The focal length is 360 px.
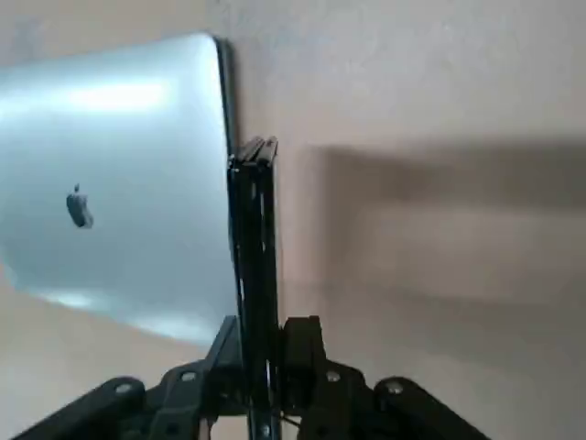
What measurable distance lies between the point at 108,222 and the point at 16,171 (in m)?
0.111

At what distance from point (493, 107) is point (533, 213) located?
2.02 inches

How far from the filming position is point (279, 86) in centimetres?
19.3

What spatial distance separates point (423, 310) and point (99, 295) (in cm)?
26.8

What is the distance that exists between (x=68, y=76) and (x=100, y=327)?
21.9 cm

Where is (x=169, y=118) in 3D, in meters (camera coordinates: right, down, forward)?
(-0.078, -0.065, 0.219)

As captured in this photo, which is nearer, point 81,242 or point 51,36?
point 51,36

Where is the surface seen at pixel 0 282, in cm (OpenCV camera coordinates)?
(-32.1, 6.4, 38.2)

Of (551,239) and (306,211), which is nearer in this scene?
(551,239)

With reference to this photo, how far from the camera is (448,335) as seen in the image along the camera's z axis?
193mm

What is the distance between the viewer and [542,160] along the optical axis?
6.03 inches

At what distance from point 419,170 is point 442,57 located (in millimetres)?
51

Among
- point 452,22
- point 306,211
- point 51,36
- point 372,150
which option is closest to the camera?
point 452,22

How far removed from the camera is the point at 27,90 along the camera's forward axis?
0.270 m

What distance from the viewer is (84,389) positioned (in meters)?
0.376

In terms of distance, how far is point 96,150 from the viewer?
255 millimetres

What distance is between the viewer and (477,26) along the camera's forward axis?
149mm

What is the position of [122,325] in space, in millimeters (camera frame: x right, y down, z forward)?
(-155, 91, 315)

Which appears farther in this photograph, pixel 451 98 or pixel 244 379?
pixel 451 98

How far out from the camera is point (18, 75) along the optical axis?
270mm

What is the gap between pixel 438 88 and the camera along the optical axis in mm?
162

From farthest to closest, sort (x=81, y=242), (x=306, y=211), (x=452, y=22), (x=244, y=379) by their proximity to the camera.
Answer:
(x=81, y=242)
(x=306, y=211)
(x=452, y=22)
(x=244, y=379)

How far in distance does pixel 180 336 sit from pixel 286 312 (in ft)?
0.327
